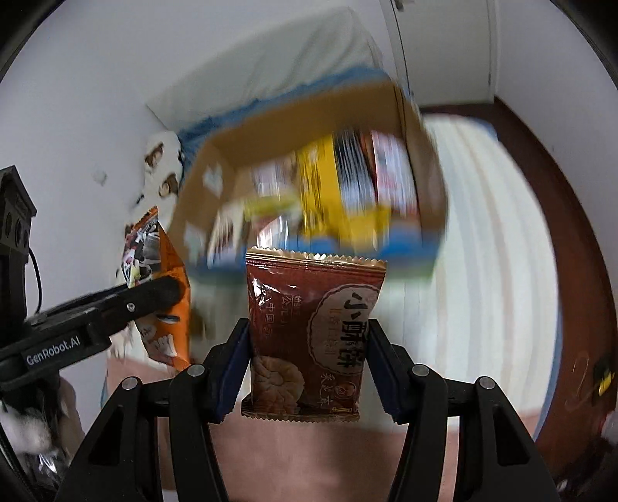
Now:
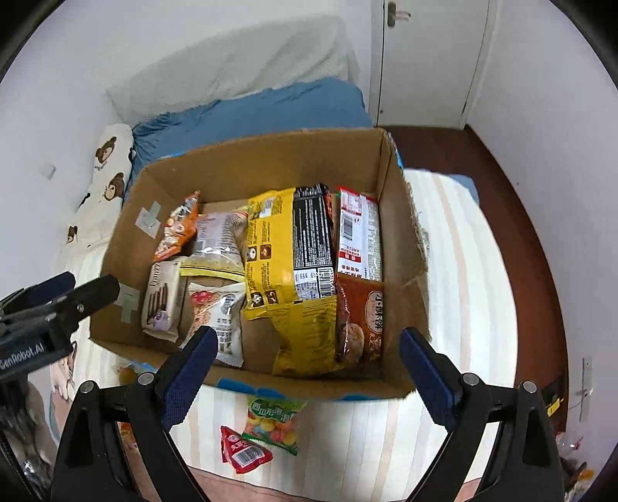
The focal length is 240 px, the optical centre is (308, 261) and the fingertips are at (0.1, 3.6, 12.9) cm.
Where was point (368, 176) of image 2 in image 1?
[392, 121]
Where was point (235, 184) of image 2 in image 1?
[285, 141]
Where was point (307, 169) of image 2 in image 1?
[342, 123]
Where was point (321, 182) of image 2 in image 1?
[355, 128]
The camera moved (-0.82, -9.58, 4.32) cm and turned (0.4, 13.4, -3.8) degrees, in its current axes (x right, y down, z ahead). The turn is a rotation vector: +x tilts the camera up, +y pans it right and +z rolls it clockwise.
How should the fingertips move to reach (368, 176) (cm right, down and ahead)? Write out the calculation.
Match in image 1: (392, 121)
Lens distortion: too large to triangulate
Depth by eye ≈ 26.6 cm
Right of the camera ≈ 7.1 cm
Down from the camera ≈ -10.1 cm
Offset = (right, down, depth) - fingertips = (7.1, -10.1, 26.6) - (0.1, 3.6, 12.9) = (7.0, -13.7, 13.7) cm
Would closing now pinch that exact spot? no
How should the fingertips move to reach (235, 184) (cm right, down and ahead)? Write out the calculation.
Match in image 1: (285, 141)
Lens distortion: too large to triangulate
Depth by eye ≈ 30.9 cm
Right of the camera ≈ -10.2 cm
Down from the camera ≈ -10.7 cm
Offset = (right, down, depth) - fingertips = (-10.2, -10.7, 30.9) - (0.1, 3.6, 12.9) = (-10.3, -14.3, 18.0) cm
Would closing now pinch that exact spot? no
